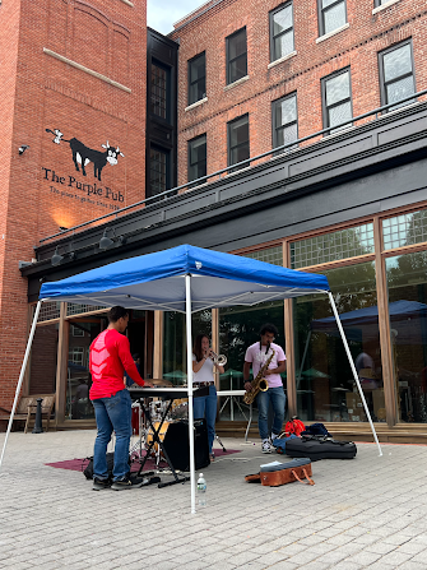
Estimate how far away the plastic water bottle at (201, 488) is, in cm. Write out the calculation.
Edges: (201, 472), (201, 507)
Actual size ~ 34.9 cm
Apparent size = 507 - 472 = 35 px
Focal length ~ 550 px
Depth = focal length * actual size / apparent size = 550 * 34.9 / 35 = 548.4 cm
